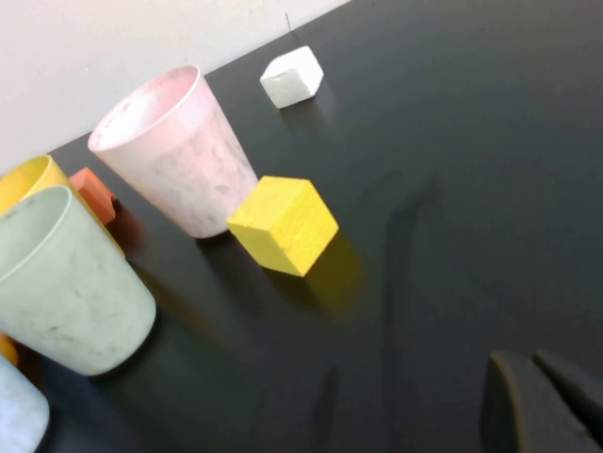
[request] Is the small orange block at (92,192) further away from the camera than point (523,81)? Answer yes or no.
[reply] Yes
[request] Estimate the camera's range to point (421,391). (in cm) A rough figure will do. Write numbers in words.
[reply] Twenty-two centimetres
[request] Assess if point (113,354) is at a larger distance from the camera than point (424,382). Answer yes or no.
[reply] Yes
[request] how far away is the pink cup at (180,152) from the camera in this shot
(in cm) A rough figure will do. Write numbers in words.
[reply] Thirty-two centimetres
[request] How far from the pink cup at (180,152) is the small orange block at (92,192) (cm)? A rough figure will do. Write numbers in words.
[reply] Seventeen centimetres
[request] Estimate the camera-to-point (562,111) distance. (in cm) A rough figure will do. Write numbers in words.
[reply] Twenty-nine centimetres
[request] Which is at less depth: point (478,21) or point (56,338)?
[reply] Point (56,338)
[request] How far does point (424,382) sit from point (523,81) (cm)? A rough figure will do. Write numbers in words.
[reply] Nineteen centimetres
